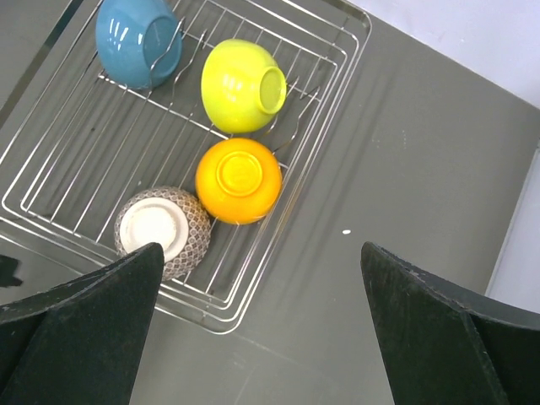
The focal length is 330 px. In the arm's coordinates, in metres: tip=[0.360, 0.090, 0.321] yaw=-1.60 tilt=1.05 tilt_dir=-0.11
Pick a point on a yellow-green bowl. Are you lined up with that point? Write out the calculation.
Yellow-green bowl: pixel (242, 80)
Spot straight below the gripper: (233, 259)
Gap right in the image ≈ 0.000 m
Gap up in the image ≈ 0.192 m
Image right, in the arm's axes = (cos(yaw), sin(yaw)) = (cos(-1.60), sin(-1.60)) = (-0.029, -1.000)
Image up, in the arm's axes = (-sin(yaw), cos(yaw)) = (1.000, -0.029)
Move = gap right × image right + gap up × image up = 0.000 × (-0.029, -1.000) + 0.192 × (1.000, -0.029) = (0.192, -0.006) m
Target = tip + move = (0.360, 0.090) + (0.192, -0.006) = (0.552, 0.084) m
Distance to move = √(0.192² + (-0.006)²) = 0.192 m
Lined up (within 0.02 m)? 0.192 ≥ 0.02, so no
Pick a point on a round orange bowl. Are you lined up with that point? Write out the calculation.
Round orange bowl: pixel (239, 173)
Spot straight below the gripper: (233, 259)
Gap right in the image ≈ 0.000 m
Gap up in the image ≈ 0.097 m
Image right, in the arm's axes = (cos(yaw), sin(yaw)) = (cos(-1.60), sin(-1.60)) = (-0.029, -1.000)
Image up, in the arm's axes = (-sin(yaw), cos(yaw)) = (1.000, -0.029)
Move = gap right × image right + gap up × image up = 0.000 × (-0.029, -1.000) + 0.097 × (1.000, -0.029) = (0.097, -0.003) m
Target = tip + move = (0.360, 0.090) + (0.097, -0.003) = (0.457, 0.087) m
Distance to move = √(0.097² + (-0.003)²) = 0.097 m
Lined up (within 0.02 m)? 0.097 ≥ 0.02, so no
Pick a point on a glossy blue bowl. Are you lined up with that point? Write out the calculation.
Glossy blue bowl: pixel (136, 29)
Spot straight below the gripper: (233, 259)
Gap right in the image ≈ -0.117 m
Gap up in the image ≈ 0.246 m
Image right, in the arm's axes = (cos(yaw), sin(yaw)) = (cos(-1.60), sin(-1.60)) = (-0.029, -1.000)
Image up, in the arm's axes = (-sin(yaw), cos(yaw)) = (1.000, -0.029)
Move = gap right × image right + gap up × image up = -0.117 × (-0.029, -1.000) + 0.246 × (1.000, -0.029) = (0.249, 0.110) m
Target = tip + move = (0.360, 0.090) + (0.249, 0.110) = (0.609, 0.200) m
Distance to move = √(0.249² + 0.110²) = 0.272 m
Lined up (within 0.02 m)? 0.272 ≥ 0.02, so no
